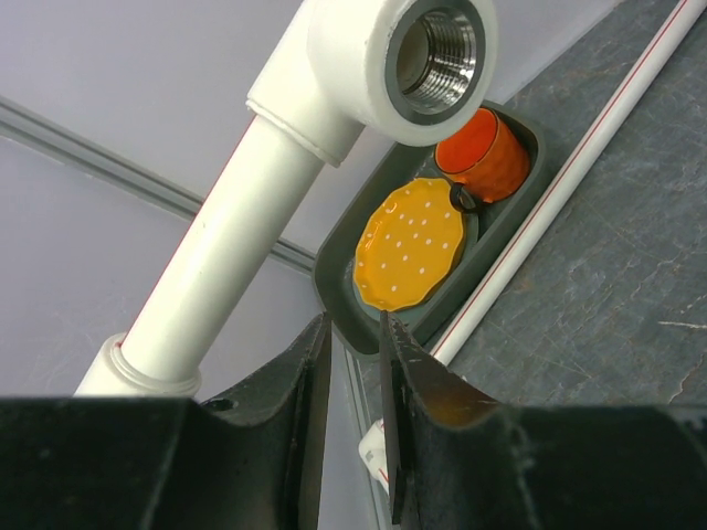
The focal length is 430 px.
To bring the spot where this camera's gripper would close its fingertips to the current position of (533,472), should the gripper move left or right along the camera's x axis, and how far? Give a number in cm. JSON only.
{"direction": "right", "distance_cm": 1.6}

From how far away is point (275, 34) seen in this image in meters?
0.518

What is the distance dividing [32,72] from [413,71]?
1.876 ft

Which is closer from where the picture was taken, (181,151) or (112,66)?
(112,66)

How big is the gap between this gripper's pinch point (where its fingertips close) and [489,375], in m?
0.363

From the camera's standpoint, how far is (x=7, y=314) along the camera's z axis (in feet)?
1.330

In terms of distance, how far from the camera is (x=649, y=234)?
1.330 feet

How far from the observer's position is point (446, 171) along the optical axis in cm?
51.0

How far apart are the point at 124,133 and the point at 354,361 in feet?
1.464

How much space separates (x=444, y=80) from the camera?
11.4 centimetres

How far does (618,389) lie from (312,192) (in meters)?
0.499

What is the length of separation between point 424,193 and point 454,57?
49.8 centimetres

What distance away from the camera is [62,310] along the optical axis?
443 mm

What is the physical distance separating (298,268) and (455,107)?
26.76 inches

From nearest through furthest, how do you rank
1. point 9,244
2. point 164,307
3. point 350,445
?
point 164,307 < point 9,244 < point 350,445

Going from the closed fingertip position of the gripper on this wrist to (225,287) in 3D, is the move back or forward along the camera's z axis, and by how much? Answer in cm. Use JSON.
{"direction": "back", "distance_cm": 1.9}

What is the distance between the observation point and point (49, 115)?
0.530 meters

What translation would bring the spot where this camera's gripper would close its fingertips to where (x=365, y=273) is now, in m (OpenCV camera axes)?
(0.009, -0.010, 0.486)

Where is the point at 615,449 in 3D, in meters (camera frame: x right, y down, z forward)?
(0.019, 0.014, 0.032)

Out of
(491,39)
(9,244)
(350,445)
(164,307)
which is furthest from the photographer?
(350,445)

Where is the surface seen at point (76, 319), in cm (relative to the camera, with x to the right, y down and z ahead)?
(-29.7, 5.5, 44.9)

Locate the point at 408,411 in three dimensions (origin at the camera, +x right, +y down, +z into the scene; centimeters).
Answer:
(1.0, 2.9, 8.8)

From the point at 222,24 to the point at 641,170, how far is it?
48.5cm

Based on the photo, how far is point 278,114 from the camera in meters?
0.118

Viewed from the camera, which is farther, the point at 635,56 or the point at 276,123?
the point at 635,56

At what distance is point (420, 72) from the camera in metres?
0.118

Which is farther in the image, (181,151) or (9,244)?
(181,151)
